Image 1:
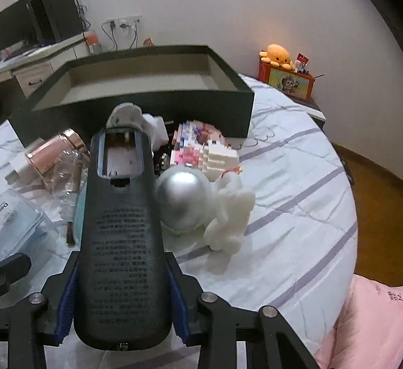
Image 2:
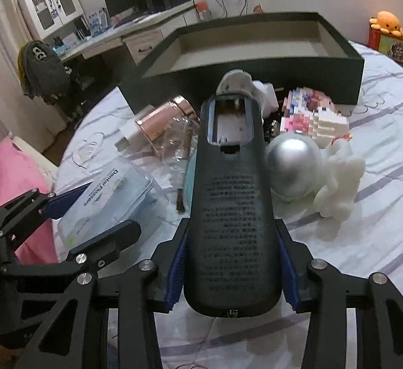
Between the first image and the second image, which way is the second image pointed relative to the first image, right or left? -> left
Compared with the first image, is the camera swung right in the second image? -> no
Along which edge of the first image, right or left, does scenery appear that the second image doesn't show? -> right
